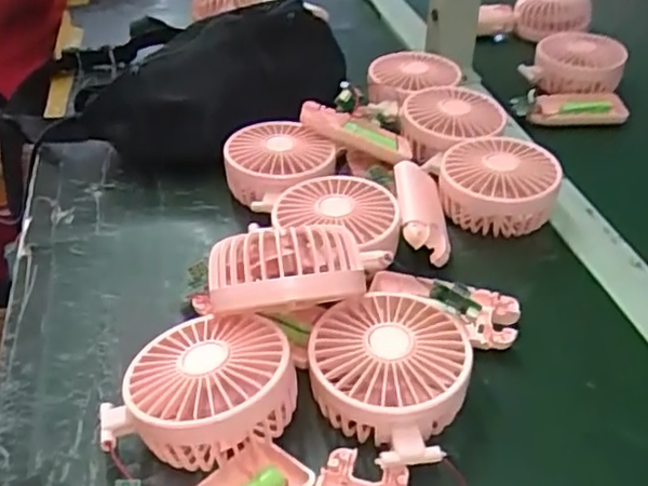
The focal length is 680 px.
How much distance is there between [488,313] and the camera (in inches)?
17.06

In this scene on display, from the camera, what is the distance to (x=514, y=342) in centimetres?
41.6

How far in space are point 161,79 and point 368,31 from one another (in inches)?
14.57

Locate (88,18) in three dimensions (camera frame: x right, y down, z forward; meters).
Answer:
(-0.292, -0.278, 0.840)

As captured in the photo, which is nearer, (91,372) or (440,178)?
(91,372)

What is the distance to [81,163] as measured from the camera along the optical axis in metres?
0.59

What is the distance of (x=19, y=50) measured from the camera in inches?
36.13

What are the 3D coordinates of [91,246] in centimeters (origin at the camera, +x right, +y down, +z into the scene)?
(-17.4, 0.3, 50.7)

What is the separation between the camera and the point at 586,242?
0.50 meters

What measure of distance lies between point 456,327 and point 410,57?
36.2 centimetres

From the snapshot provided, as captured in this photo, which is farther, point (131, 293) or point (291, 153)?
point (291, 153)

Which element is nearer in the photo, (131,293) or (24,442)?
(24,442)

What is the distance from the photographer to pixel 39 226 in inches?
20.68

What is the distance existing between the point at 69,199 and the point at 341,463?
328 millimetres

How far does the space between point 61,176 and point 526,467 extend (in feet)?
1.42

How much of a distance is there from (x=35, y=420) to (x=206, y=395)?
0.11 m

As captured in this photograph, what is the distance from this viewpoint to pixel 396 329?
37.4 cm

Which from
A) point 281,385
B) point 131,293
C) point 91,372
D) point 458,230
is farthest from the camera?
point 458,230

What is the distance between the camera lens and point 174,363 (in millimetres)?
355

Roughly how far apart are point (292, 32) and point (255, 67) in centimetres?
5.0

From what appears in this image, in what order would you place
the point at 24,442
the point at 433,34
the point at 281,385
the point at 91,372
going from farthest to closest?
the point at 433,34, the point at 91,372, the point at 24,442, the point at 281,385

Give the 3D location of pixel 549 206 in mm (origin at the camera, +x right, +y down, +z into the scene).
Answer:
(164, -26, 492)

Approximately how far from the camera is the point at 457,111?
579 millimetres
